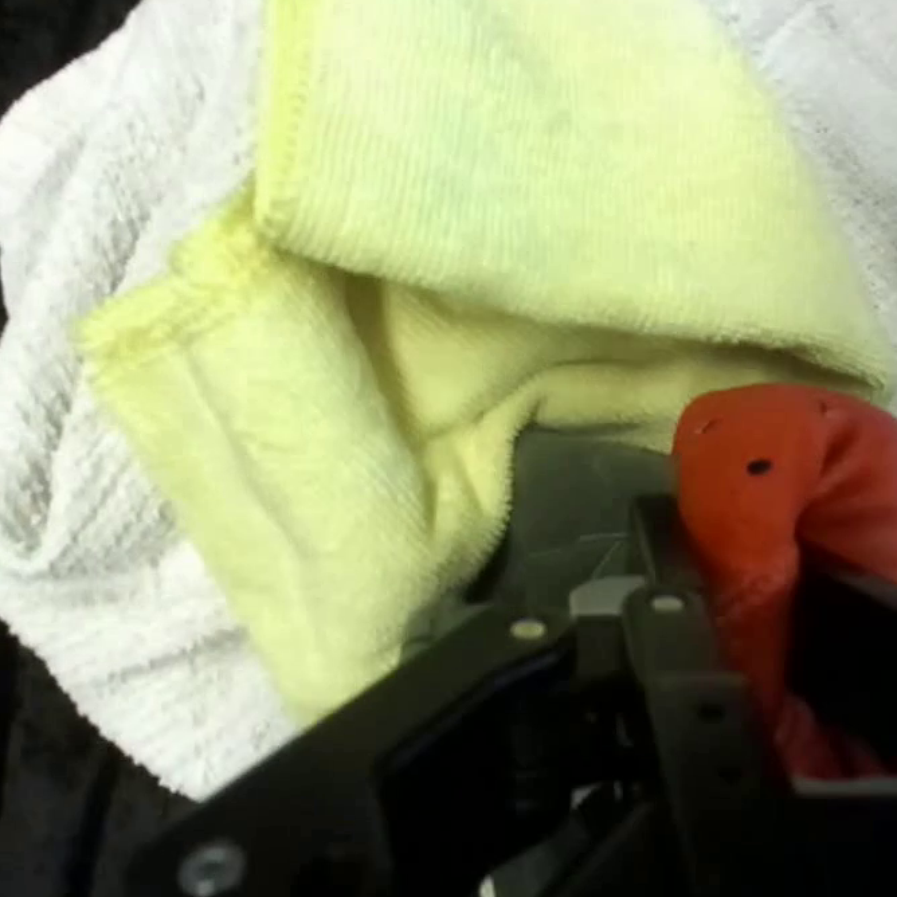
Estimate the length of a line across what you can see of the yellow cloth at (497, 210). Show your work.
Real size ≈ 15.6 cm
Edge pixels: (121, 424), (749, 68)
Apparent size = sqrt((749 - 121)^2 + (424 - 68)^2) = 722 px
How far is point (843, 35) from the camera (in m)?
0.23
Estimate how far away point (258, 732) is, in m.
0.25
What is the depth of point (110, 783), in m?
0.27
